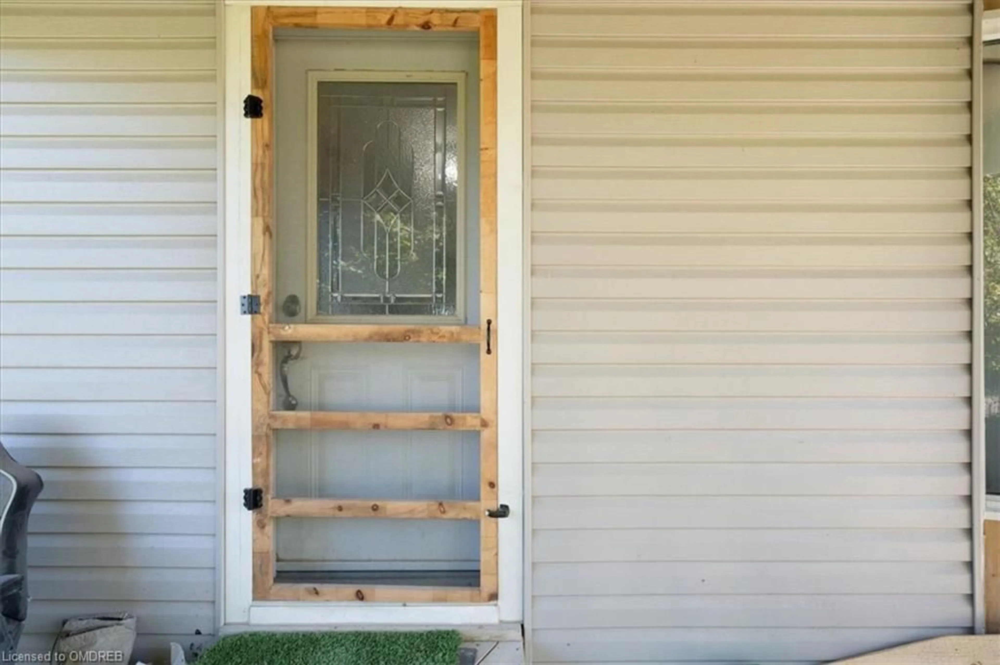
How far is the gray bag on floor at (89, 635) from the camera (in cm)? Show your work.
Opposite edges: (56, 638), (135, 638)
True size ~ 25.3 cm
Size in the image = 135 - 56 = 79 px
Focal length ~ 580 px
Distance = focal length * true size / size in the image = 580 * 25.3 / 79 = 185.7 cm
